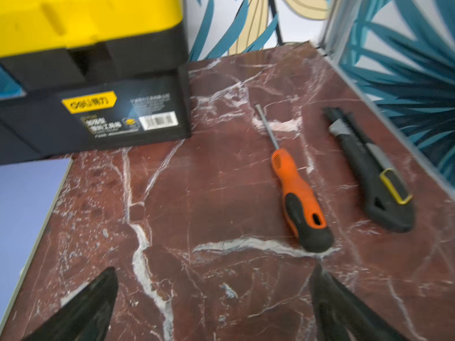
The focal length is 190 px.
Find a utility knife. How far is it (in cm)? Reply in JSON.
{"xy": [371, 172], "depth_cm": 18.9}
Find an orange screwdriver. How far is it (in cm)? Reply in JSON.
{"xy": [296, 193], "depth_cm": 17.5}
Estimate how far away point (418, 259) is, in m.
0.16
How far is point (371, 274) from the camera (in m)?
0.16
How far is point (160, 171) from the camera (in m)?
0.24
